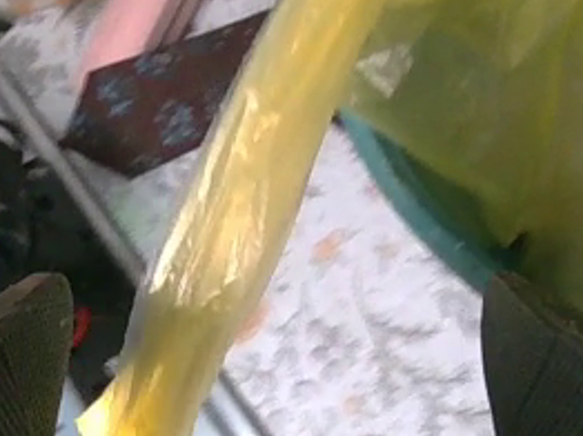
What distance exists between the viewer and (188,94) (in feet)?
1.950

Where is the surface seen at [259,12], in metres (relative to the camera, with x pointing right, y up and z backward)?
(-0.023, 0.149, -0.620)

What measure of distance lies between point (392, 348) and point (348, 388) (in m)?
0.034

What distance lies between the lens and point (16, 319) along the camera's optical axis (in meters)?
0.121

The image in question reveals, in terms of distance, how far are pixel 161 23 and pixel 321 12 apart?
504mm

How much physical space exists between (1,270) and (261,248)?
0.410 m

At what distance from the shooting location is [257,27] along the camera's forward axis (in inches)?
22.99

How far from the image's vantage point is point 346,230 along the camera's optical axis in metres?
0.526

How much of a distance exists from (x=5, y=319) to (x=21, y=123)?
1.989 ft

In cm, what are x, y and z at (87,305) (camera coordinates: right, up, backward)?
(-13.3, -5.7, -56.5)

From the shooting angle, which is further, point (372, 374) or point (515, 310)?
point (372, 374)

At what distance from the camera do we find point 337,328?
0.507 m

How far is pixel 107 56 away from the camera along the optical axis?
0.621 meters

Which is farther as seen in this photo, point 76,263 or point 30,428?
point 76,263

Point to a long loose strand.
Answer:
[225,214]

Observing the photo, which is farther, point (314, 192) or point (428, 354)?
point (314, 192)

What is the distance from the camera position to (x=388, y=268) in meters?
0.506

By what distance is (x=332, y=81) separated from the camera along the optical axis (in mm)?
140
